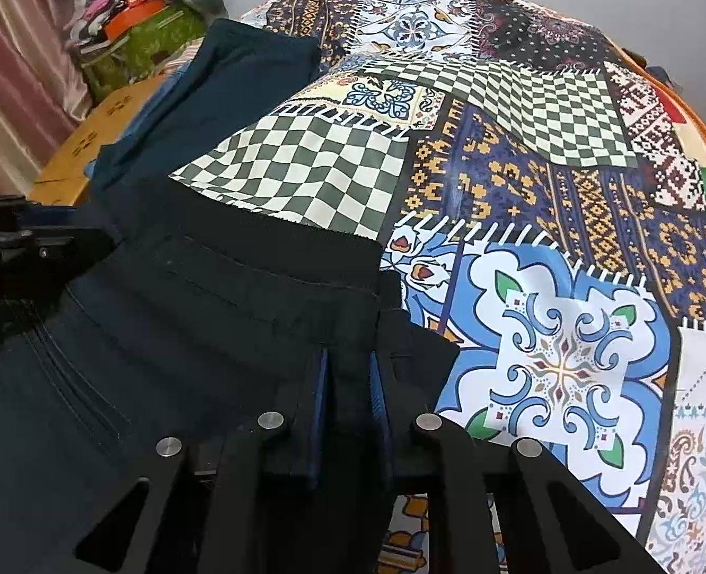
how far away is the spot at [514, 119] from the camera in this shot
Options: 175 centimetres | 90 centimetres | 46 centimetres | 24 centimetres
24 centimetres
Report the depth value at the spot at [88, 139].
Options: 154 centimetres | 48 centimetres | 86 centimetres | 274 centimetres
48 centimetres
What's the camera's distance to the spot at [183, 134]?
Options: 9 centimetres | 31 centimetres | 5 centimetres | 17 centimetres
31 centimetres
I need to know which of the spot at [356, 267] and the spot at [516, 35] is farther from the camera.
Options: the spot at [516, 35] | the spot at [356, 267]
the spot at [516, 35]
How far is the spot at [257, 327] from where the picture was taken?
Options: 17 centimetres | 12 centimetres
12 centimetres
How far does the camera sit from the spot at [240, 250]?
Options: 14 centimetres | 3 centimetres | 7 centimetres | 2 centimetres
14 centimetres
What distance separates the spot at [514, 119] from the spot at [183, 134]?
Options: 35 centimetres | 69 centimetres | 9 centimetres | 18 centimetres
35 centimetres
